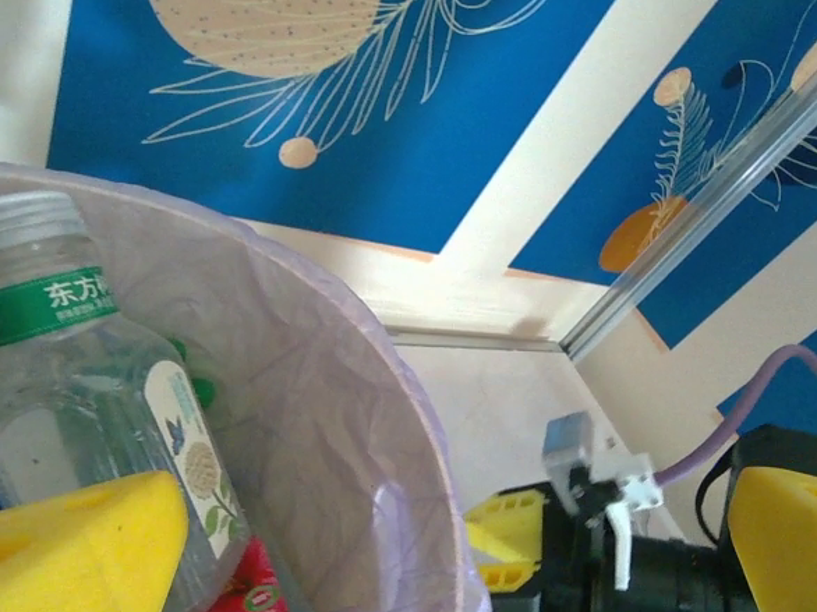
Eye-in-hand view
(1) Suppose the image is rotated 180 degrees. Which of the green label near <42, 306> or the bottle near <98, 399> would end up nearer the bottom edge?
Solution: The green label.
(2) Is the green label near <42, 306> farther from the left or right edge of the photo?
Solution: Right.
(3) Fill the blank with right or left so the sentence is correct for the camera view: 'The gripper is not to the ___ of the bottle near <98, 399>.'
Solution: Left.
